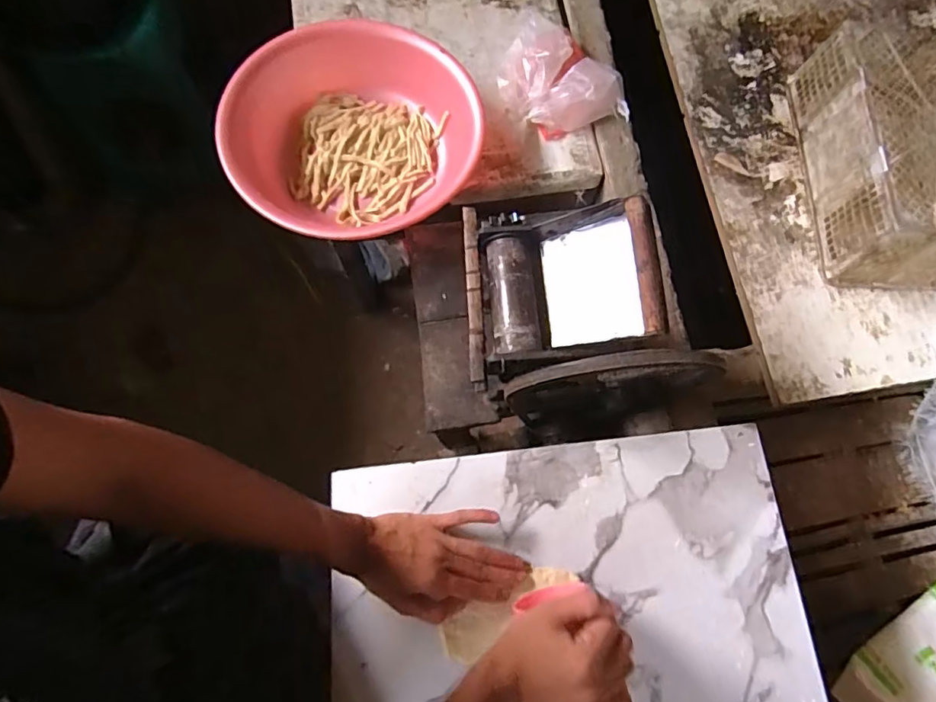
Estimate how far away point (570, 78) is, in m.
1.030
